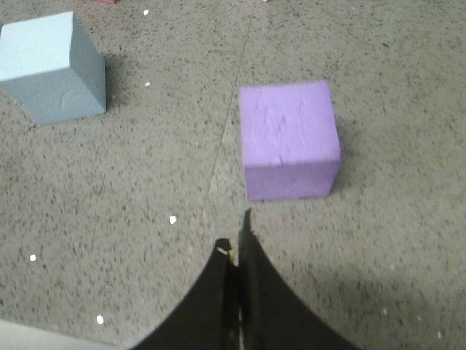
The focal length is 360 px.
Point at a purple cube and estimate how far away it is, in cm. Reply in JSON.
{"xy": [288, 127], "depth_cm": 22.1}
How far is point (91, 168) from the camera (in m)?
0.291
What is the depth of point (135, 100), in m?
0.318
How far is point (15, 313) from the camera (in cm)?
24.4
